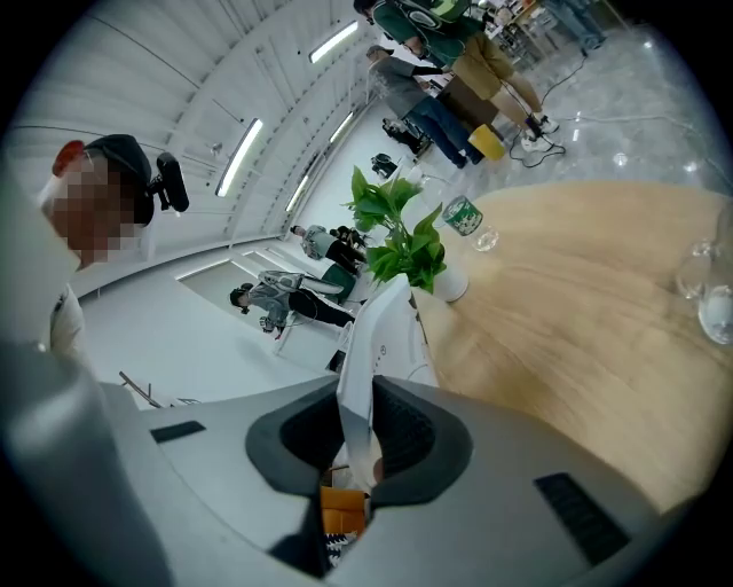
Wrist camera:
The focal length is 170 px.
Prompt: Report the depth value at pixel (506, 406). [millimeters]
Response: Roughly 163 millimeters

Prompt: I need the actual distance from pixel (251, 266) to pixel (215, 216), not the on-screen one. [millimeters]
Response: Roughly 1218 millimeters

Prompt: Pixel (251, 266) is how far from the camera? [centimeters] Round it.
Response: Roughly 321 centimeters

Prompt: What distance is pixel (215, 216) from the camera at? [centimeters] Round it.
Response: Roughly 251 centimeters

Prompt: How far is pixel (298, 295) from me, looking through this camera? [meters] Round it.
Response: Roughly 1.66 meters

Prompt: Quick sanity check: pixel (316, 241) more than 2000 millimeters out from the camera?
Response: Yes

